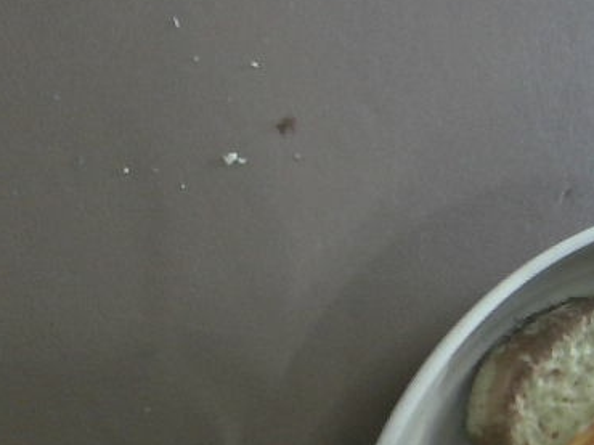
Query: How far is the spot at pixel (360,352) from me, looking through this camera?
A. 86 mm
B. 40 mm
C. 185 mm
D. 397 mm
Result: C. 185 mm
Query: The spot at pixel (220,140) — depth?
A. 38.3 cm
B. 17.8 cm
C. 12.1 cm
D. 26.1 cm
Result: B. 17.8 cm
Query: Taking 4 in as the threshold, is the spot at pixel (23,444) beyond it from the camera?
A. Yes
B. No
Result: A. Yes
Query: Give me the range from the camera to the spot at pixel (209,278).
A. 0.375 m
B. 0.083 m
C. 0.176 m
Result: C. 0.176 m
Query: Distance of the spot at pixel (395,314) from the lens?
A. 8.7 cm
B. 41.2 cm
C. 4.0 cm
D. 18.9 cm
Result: D. 18.9 cm
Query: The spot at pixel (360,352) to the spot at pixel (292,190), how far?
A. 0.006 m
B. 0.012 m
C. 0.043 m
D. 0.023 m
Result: C. 0.043 m
